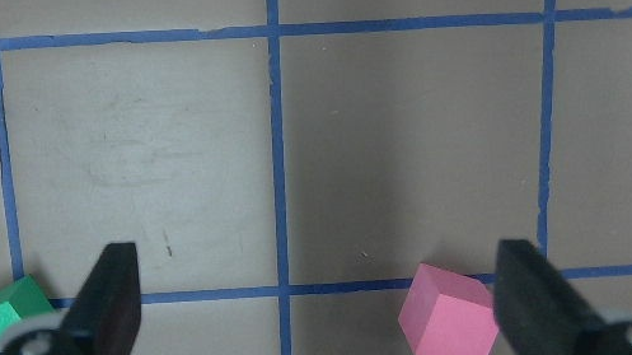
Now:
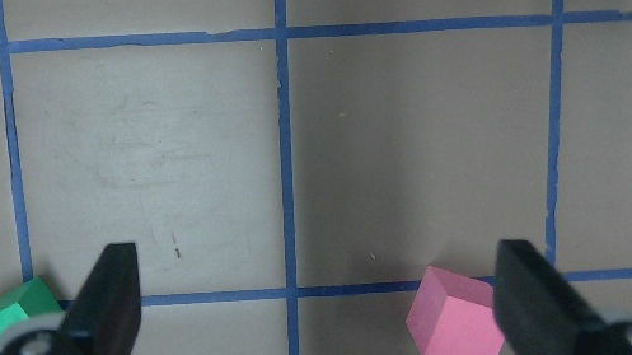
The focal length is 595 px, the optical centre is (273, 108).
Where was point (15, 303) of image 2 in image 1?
[6, 302]
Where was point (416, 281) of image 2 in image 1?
[408, 279]
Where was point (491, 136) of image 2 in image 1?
[483, 134]
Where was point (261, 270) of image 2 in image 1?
[253, 268]
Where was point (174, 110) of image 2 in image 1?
[166, 107]
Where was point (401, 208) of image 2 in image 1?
[393, 205]
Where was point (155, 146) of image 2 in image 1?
[147, 144]
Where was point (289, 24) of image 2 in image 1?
[281, 22]
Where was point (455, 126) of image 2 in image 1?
[447, 124]
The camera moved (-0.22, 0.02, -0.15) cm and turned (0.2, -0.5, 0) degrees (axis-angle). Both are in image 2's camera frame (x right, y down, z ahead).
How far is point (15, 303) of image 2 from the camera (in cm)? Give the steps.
Match in image 1: (6, 302)
Lens distortion: small
Corrected for the turn = (6, 302) rotated by (-0.2, 0.5, 0) degrees = (12, 304)
Parallax in x = 12 - 15 = -3 px, too small to triangulate
Estimated depth ≈ 49.1 cm
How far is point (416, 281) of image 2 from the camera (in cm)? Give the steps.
Match in image 1: (408, 279)
Lens distortion: small
Corrected for the turn = (408, 279) rotated by (-0.2, 0.5, 0) degrees = (414, 282)
Parallax in x = 414 - 416 = -2 px, too small to triangulate
Estimated depth ≈ 54.7 cm
